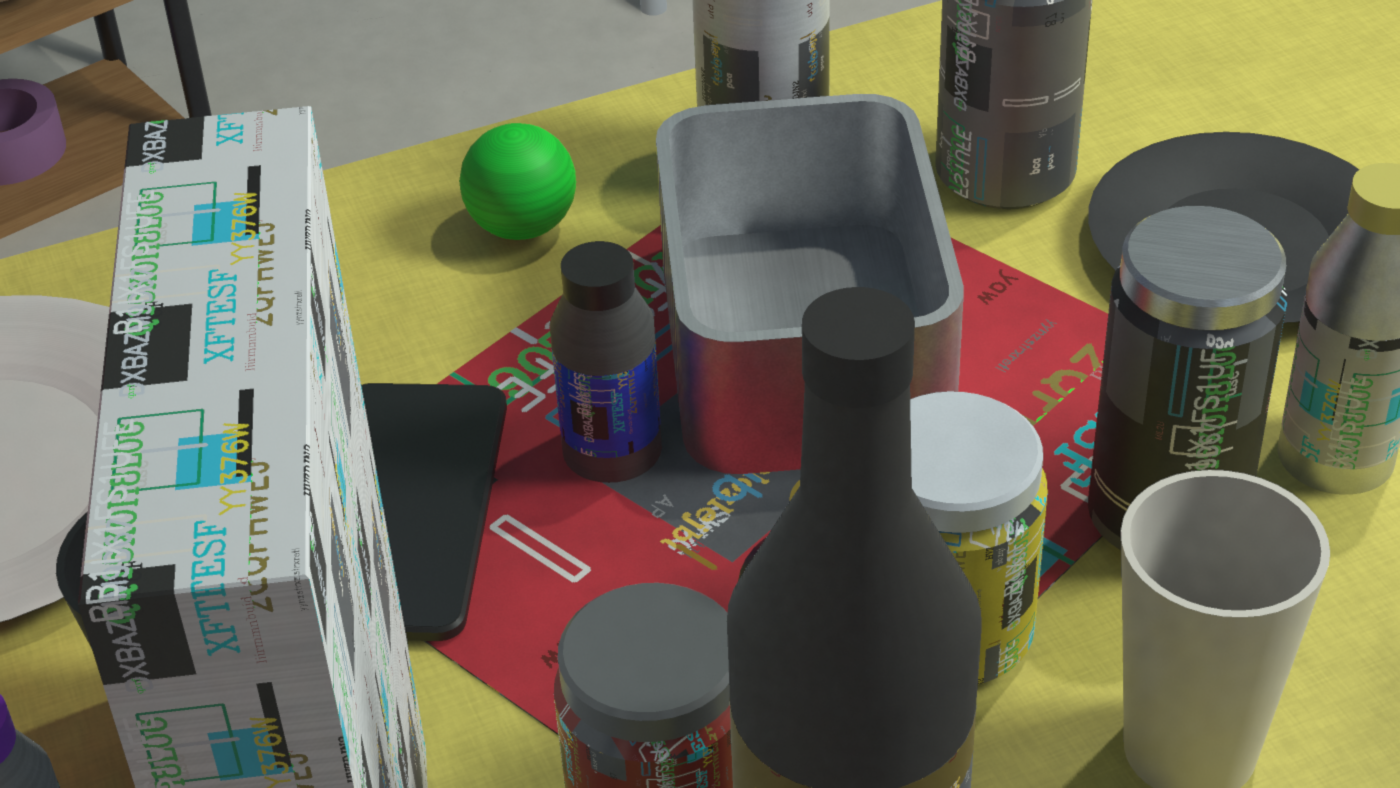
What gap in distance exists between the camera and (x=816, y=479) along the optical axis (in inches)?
24.93

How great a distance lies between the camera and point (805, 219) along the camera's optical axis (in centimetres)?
111.7

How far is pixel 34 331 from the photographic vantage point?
107.1 centimetres

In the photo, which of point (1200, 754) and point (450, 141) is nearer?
point (1200, 754)

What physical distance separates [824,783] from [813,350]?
14.8 cm

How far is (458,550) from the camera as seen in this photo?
0.96m

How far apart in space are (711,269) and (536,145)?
102mm

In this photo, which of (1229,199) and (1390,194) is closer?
(1390,194)

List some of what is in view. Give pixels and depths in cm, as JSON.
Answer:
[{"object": "box", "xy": [240, 480], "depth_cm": 56.9}, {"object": "jar", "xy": [1185, 355], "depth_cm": 86.7}]

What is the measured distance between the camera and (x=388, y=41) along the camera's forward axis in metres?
2.39

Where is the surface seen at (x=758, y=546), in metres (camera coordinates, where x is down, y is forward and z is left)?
(0.055, 0.824, -0.021)

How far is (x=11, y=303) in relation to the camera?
1.08 m

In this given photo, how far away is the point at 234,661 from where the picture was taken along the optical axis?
1.837ft

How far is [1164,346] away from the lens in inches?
34.19

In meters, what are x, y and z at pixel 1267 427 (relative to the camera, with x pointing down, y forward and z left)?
(0.015, 1.011, -0.250)

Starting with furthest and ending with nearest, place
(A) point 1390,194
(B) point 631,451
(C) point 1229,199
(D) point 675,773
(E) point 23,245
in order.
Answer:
(E) point 23,245 > (C) point 1229,199 > (B) point 631,451 > (A) point 1390,194 > (D) point 675,773

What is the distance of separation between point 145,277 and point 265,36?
1.83 m

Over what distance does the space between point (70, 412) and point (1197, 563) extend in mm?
509
